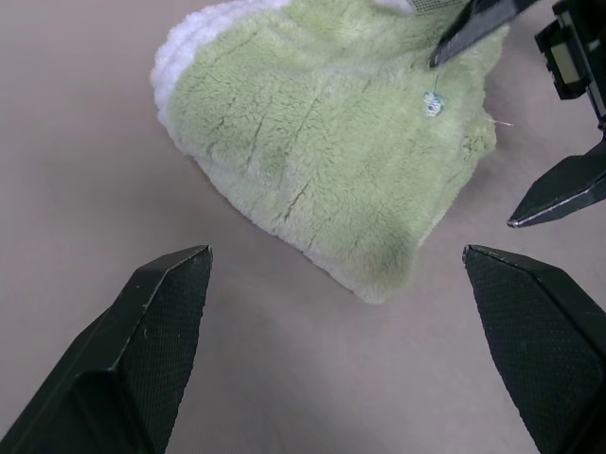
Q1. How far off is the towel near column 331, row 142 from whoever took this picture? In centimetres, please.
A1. 12.8 cm.

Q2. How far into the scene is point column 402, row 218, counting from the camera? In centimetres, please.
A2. 13.7 cm.

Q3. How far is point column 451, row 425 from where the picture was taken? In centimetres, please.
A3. 14.7 cm.

